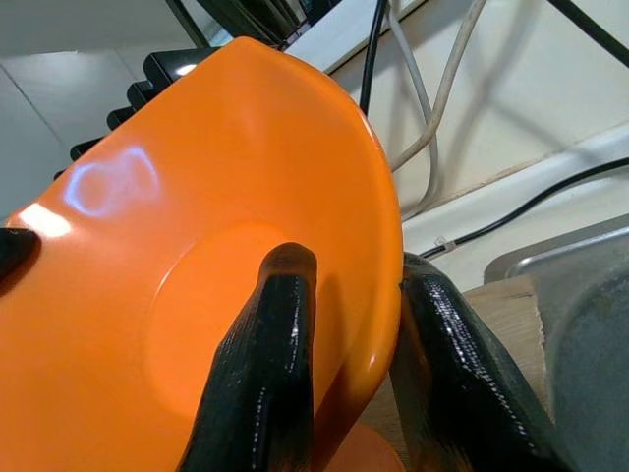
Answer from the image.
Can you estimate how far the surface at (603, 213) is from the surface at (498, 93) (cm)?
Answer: 12.4
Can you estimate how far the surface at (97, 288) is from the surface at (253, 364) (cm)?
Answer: 17.0
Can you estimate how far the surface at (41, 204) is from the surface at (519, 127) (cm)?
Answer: 35.2
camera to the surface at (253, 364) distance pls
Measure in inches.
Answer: 2.4
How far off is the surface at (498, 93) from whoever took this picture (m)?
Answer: 0.325
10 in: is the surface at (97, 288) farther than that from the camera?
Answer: no
